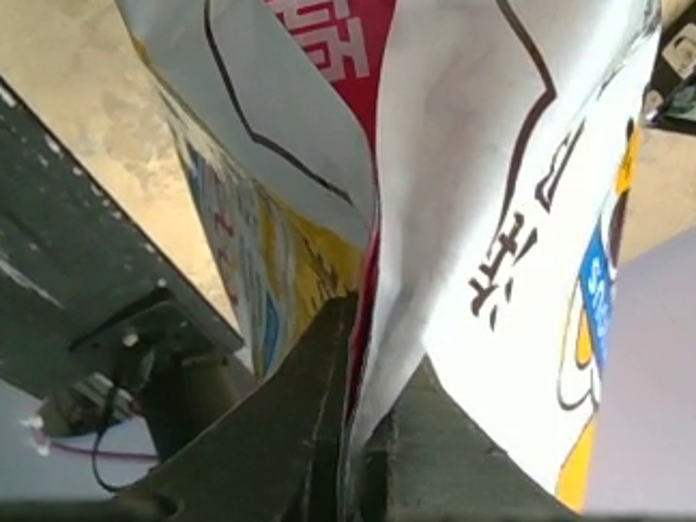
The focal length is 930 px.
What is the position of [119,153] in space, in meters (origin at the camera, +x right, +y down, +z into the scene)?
(-0.113, -0.054, 0.467)

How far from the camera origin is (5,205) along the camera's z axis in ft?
1.51

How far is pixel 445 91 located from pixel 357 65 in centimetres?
1.9

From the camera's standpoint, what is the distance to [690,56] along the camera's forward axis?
55.4 centimetres

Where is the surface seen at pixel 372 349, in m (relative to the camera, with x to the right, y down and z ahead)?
(0.003, 0.010, 0.113)

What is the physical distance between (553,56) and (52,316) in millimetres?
474

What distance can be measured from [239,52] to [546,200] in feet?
0.18

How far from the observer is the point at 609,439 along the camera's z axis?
86.2cm

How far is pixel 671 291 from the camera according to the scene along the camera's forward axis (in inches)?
35.68

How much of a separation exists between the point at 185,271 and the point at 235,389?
0.410ft

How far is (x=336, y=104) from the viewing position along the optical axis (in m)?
0.14

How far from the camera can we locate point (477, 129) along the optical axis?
122 millimetres

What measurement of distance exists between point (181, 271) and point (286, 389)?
1.579 feet

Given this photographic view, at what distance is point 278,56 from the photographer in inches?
5.60

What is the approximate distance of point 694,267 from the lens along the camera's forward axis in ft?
2.99

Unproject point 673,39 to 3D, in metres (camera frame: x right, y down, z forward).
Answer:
(0.208, -0.141, 0.564)

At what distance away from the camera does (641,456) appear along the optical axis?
849 mm
